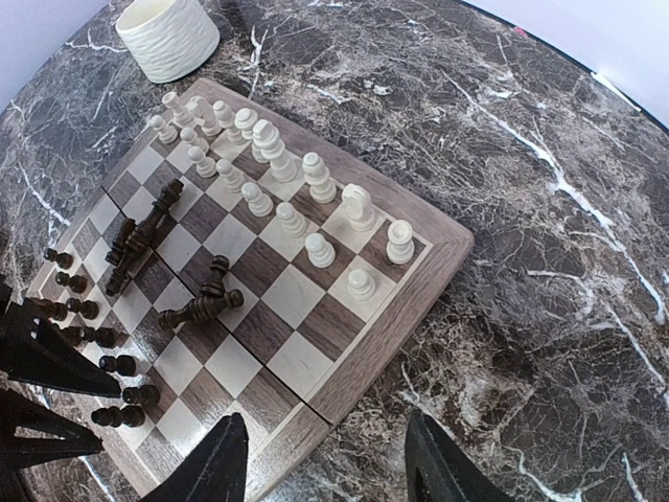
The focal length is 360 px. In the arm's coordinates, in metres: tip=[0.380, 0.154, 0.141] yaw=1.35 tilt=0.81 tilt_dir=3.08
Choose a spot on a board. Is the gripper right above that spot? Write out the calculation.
Board: pixel (289, 360)
Where the gripper would land: (357, 405)
Gap right in the image ≈ -0.041 m
Gap up in the image ≈ 0.028 m
Image right, in the arm's axes = (cos(yaw), sin(yaw)) = (cos(1.35), sin(1.35)) = (0.219, 0.976)
Image up, in the arm's axes = (-sin(yaw), cos(yaw)) = (-0.976, 0.219)
Move = gap right × image right + gap up × image up = -0.041 × (0.219, 0.976) + 0.028 × (-0.976, 0.219) = (-0.036, -0.034) m
New position = tip + move = (0.380, 0.154) + (-0.036, -0.034) = (0.344, 0.120) m
Length of the move = √((-0.036)² + (-0.034)²) = 0.050 m
Lined up (within 0.02 m)? 0.050 ≥ 0.02, so no
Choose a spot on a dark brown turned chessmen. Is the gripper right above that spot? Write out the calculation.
Dark brown turned chessmen: pixel (108, 417)
Where the gripper would land: (357, 405)
Gap right in the image ≈ -0.156 m
Gap up in the image ≈ -0.019 m
Image right, in the arm's axes = (cos(yaw), sin(yaw)) = (cos(1.35), sin(1.35)) = (0.219, 0.976)
Image up, in the arm's axes = (-sin(yaw), cos(yaw)) = (-0.976, 0.219)
Move = gap right × image right + gap up × image up = -0.156 × (0.219, 0.976) + (-0.019) × (-0.976, 0.219) = (-0.016, -0.156) m
New position = tip + move = (0.380, 0.154) + (-0.016, -0.156) = (0.364, -0.002) m
Length of the move = √((-0.016)² + (-0.156)²) = 0.157 m
Lined up (within 0.02 m)? 0.157 ≥ 0.02, so no
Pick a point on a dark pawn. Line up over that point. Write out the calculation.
Dark pawn: pixel (64, 260)
Where the gripper would land: (357, 405)
Gap right in the image ≈ -0.252 m
Gap up in the image ≈ 0.100 m
Image right, in the arm's axes = (cos(yaw), sin(yaw)) = (cos(1.35), sin(1.35)) = (0.219, 0.976)
Image up, in the arm's axes = (-sin(yaw), cos(yaw)) = (-0.976, 0.219)
Move = gap right × image right + gap up × image up = -0.252 × (0.219, 0.976) + 0.100 × (-0.976, 0.219) = (-0.153, -0.224) m
New position = tip + move = (0.380, 0.154) + (-0.153, -0.224) = (0.227, -0.070) m
Length of the move = √((-0.153)² + (-0.224)²) = 0.271 m
Lined up to begin with (within 0.02 m)? 0.271 ≥ 0.02, so no
